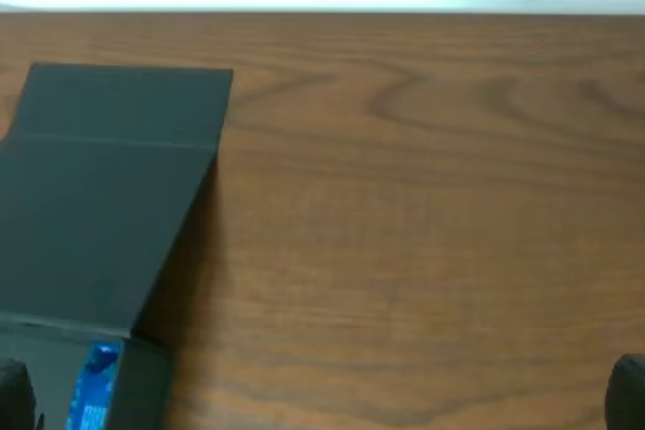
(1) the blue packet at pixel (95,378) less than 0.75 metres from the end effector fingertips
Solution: yes
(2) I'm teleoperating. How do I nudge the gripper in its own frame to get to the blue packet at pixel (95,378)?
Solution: 0.149 metres to the left, 0.215 metres down, 0.238 metres forward
